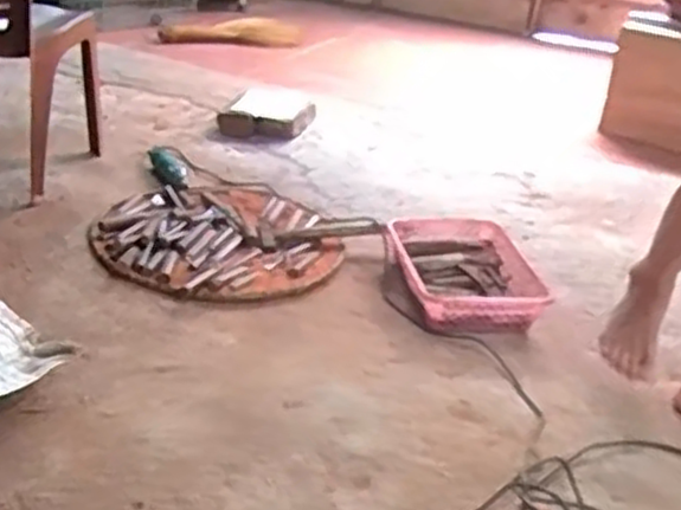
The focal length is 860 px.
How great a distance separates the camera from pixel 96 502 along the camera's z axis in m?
1.034

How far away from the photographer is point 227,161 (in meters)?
2.035

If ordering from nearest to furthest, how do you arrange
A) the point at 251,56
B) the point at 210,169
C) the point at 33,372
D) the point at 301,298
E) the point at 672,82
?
1. the point at 33,372
2. the point at 301,298
3. the point at 210,169
4. the point at 672,82
5. the point at 251,56

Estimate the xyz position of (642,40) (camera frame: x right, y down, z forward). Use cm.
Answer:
(72.1, -52.9, 232.9)

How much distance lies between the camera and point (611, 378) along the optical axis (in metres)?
1.453

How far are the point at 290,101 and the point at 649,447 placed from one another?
4.238 feet

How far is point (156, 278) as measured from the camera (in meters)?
1.527

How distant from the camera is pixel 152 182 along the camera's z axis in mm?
1905

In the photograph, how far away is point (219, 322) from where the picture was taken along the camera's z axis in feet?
4.786

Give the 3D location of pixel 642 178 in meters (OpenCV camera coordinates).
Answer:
(0.686, -0.180, 2.213)

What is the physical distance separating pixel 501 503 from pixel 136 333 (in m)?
0.627

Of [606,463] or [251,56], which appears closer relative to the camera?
[606,463]

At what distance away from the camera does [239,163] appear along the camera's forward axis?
2.047 meters

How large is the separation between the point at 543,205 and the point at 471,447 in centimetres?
88.4

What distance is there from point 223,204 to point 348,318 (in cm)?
42.6

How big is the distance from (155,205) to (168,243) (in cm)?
16.6

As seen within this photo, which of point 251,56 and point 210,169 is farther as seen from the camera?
point 251,56

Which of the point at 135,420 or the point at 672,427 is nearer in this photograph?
the point at 135,420

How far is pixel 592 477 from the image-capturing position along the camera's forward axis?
1.258 m

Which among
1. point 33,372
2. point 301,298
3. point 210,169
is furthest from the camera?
point 210,169

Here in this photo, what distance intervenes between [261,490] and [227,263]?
22.49 inches

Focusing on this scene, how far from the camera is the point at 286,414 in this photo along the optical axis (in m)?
1.254

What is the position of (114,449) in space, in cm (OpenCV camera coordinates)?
(-30.8, 26.6, 113.4)
